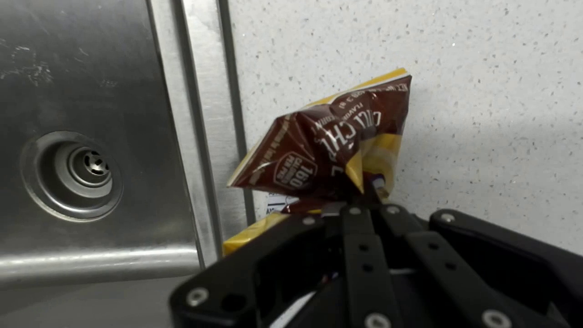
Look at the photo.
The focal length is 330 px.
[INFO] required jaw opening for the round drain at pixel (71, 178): 11 centimeters
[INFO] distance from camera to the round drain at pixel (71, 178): 42 centimeters
